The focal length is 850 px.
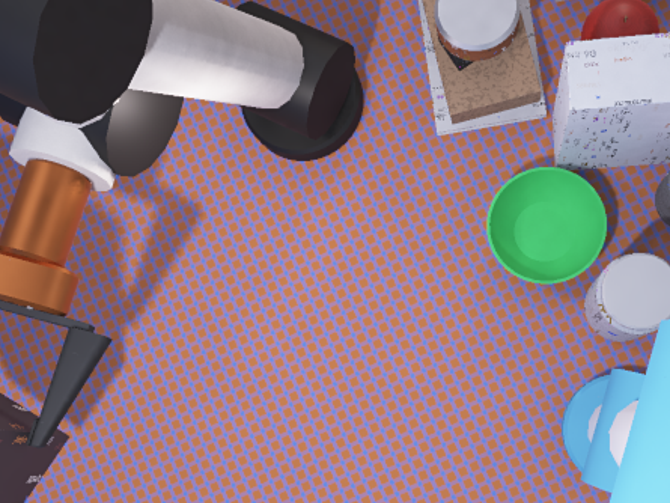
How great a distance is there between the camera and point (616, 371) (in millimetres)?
671

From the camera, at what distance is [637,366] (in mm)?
864

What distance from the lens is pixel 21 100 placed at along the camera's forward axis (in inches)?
19.10

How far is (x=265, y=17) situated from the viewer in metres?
0.86

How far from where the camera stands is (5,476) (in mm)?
637

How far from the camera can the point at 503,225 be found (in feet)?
2.96

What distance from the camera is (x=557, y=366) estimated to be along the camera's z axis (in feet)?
2.89
